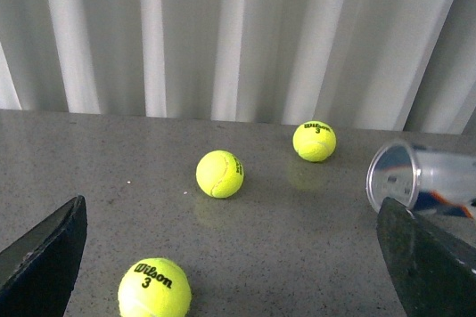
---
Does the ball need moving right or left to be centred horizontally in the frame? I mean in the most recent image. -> right
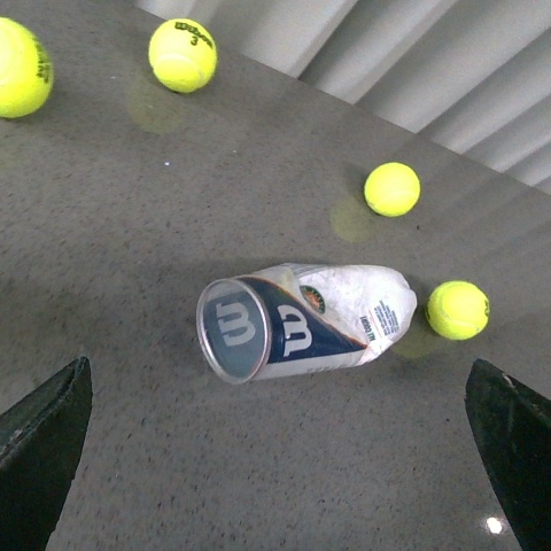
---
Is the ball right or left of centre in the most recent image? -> left
